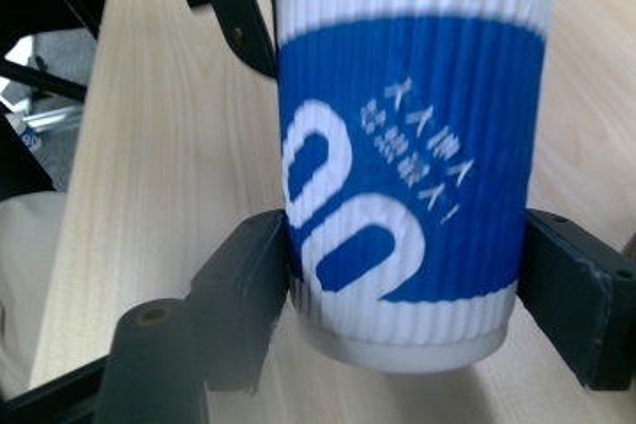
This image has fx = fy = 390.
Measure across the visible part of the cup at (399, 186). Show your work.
Physical span ≈ 5.1 cm
Opposite edges: (283, 186), (525, 186)
Span in the image = 525 − 283 = 242 px
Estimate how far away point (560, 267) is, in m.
0.07
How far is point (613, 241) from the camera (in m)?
0.15
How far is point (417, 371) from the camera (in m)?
0.08
